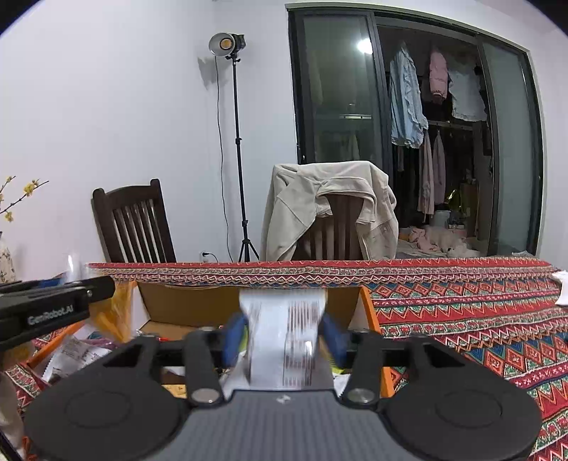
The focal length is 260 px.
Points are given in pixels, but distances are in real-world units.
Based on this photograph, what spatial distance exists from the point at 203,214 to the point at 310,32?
1.65 metres

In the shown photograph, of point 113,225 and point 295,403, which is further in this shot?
point 113,225

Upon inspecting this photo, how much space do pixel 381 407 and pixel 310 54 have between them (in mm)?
2202

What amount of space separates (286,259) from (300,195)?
27.0 centimetres

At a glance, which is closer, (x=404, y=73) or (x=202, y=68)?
(x=202, y=68)

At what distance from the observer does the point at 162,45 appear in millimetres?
955

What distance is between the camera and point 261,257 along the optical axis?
4.024ft

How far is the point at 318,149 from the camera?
1856mm

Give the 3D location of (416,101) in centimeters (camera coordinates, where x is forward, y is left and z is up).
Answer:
(194.3, -124.4, 146.5)

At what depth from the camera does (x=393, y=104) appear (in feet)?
6.76

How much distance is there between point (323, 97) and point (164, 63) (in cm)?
117.3

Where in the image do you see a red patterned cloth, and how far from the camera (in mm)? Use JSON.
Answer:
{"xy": [462, 312], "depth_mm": 337}

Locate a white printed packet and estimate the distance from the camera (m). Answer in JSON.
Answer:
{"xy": [284, 333], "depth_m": 0.128}

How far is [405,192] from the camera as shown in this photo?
2955 mm

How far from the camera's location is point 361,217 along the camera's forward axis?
1.04m

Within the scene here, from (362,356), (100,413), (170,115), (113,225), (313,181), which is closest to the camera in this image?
(100,413)

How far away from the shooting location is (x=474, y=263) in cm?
49.9

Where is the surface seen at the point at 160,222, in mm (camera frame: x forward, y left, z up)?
(1093, 558, 154)

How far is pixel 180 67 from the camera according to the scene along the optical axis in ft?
3.82
